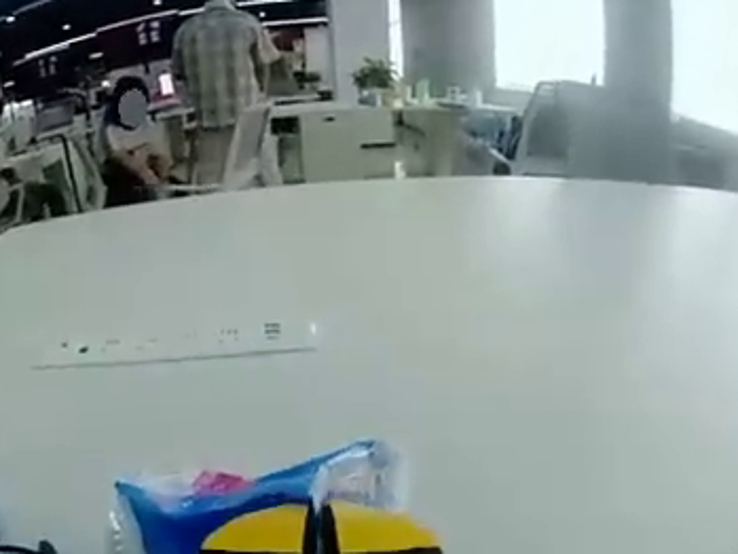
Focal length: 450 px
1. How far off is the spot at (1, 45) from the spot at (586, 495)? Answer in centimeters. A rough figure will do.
about 677 cm
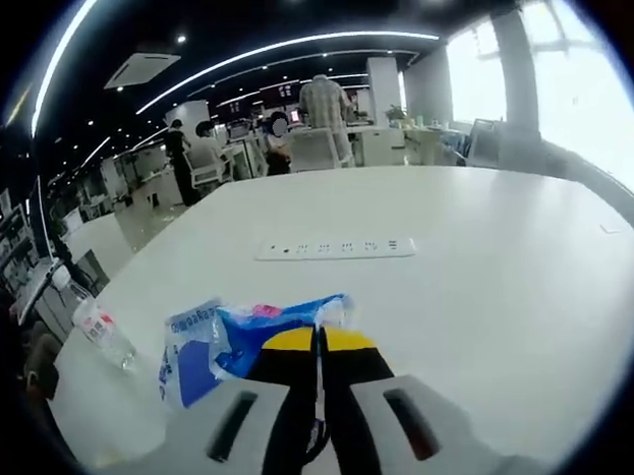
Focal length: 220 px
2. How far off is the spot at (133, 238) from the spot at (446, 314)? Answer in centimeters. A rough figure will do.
about 415 cm
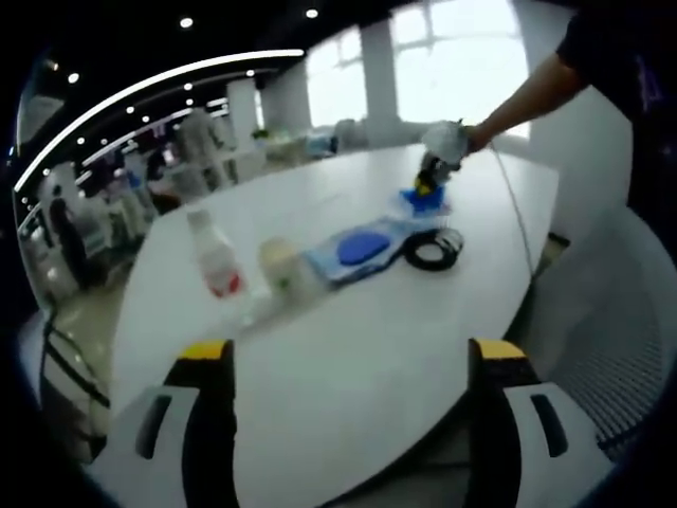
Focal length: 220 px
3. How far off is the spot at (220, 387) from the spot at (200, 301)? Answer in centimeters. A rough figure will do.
about 35 cm
